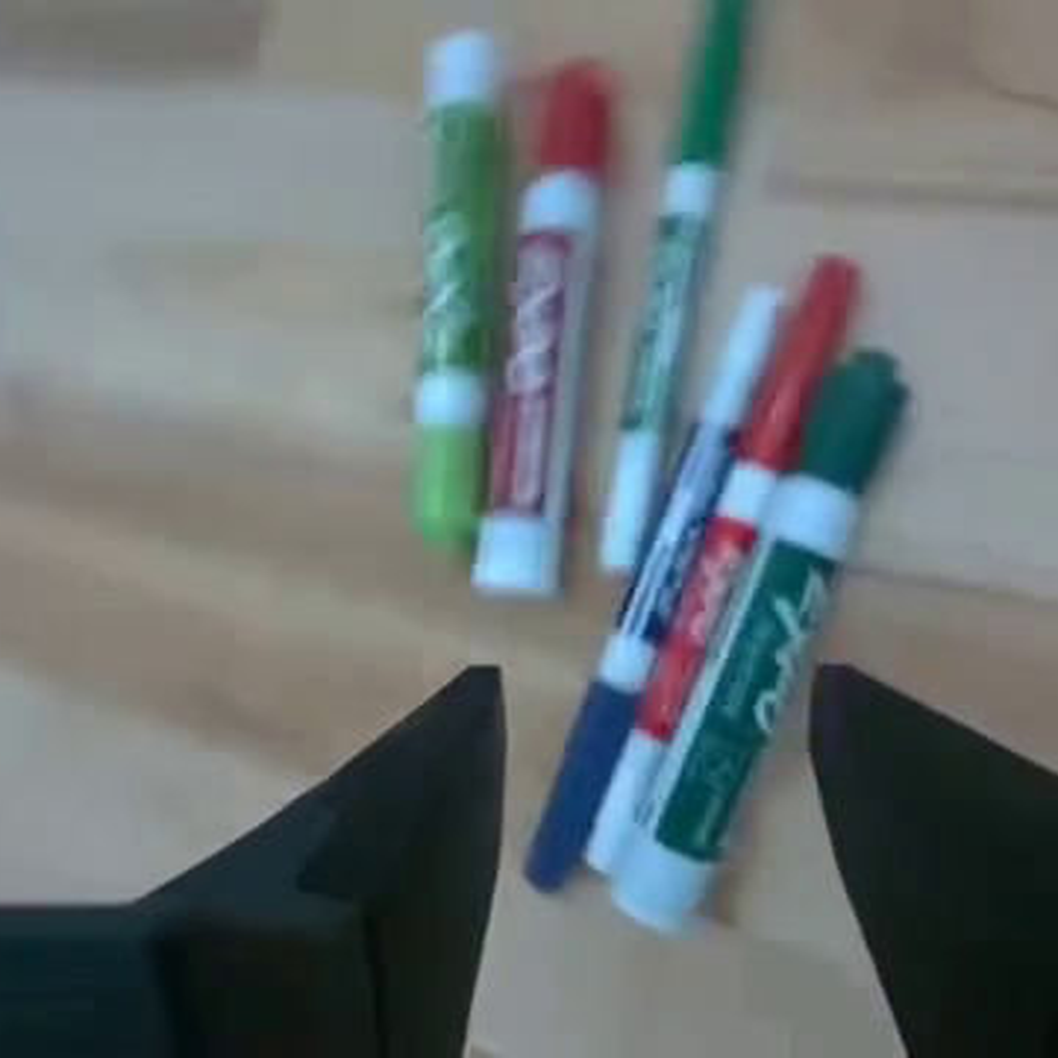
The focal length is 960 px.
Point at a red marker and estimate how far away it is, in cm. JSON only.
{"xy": [815, 333], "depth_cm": 19.7}
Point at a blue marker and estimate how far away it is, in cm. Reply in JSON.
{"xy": [606, 715], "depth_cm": 20.3}
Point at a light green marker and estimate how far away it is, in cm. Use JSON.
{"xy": [462, 57], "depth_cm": 22.4}
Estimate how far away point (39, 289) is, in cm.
28.4
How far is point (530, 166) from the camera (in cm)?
23.3
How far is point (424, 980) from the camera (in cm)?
7.1
